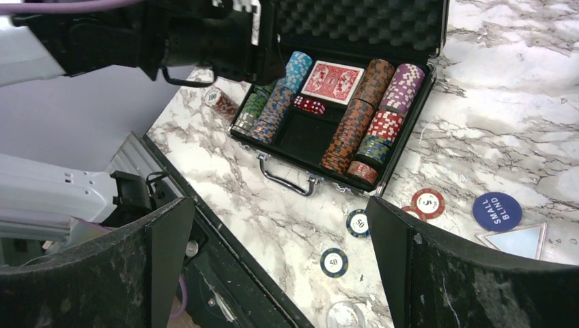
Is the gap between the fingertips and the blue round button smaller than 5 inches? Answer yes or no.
No.
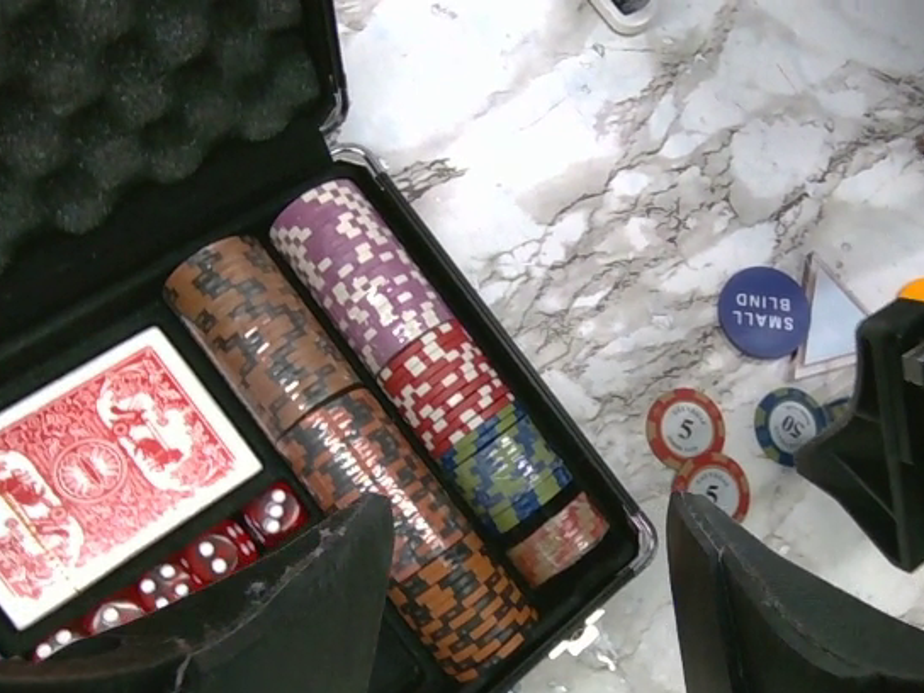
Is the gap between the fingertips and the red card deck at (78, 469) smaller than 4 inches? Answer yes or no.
No.
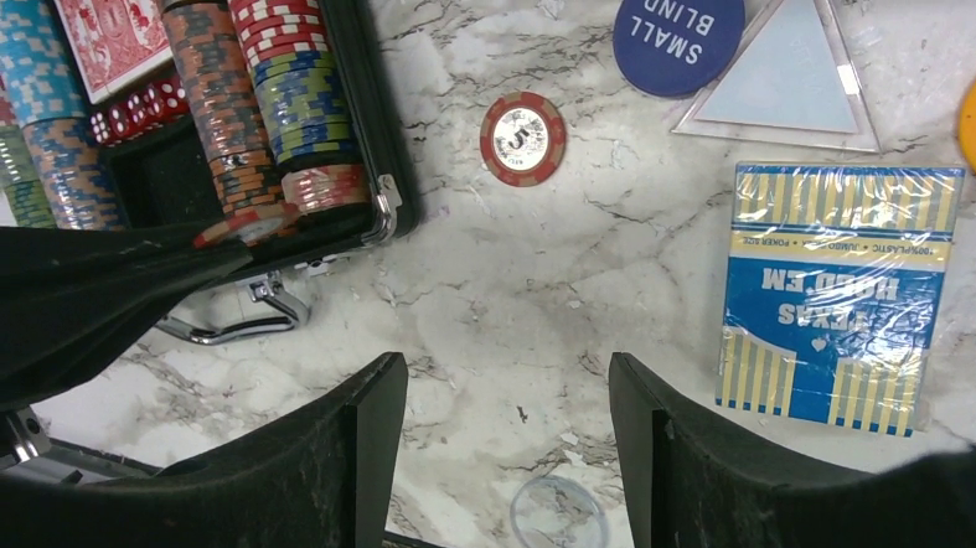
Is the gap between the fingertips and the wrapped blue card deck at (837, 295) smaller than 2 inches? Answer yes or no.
No.
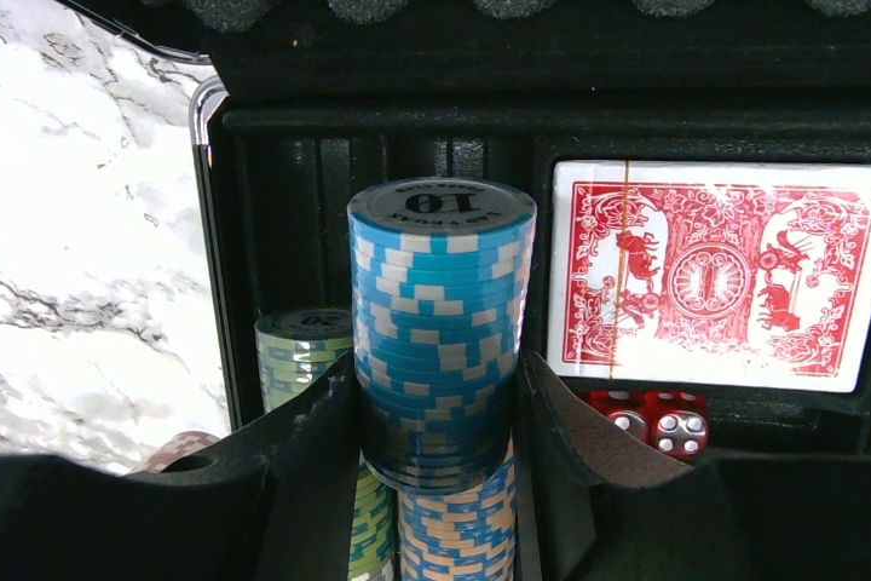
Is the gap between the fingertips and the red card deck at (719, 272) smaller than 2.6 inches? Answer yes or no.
No.
